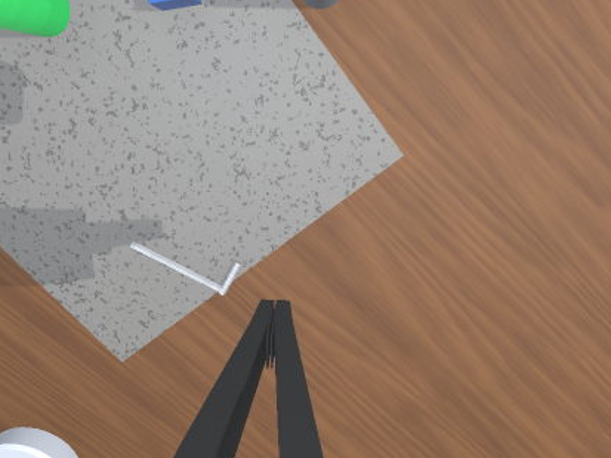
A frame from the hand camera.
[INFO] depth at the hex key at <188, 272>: 30.0cm
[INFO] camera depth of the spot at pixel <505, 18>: 24.5cm
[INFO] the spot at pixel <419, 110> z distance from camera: 26.4cm
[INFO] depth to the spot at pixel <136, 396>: 34.7cm
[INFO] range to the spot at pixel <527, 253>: 29.6cm
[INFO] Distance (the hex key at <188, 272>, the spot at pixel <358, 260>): 12.8cm
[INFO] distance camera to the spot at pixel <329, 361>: 33.0cm
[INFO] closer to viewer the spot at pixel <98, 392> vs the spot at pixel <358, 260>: the spot at pixel <358, 260>
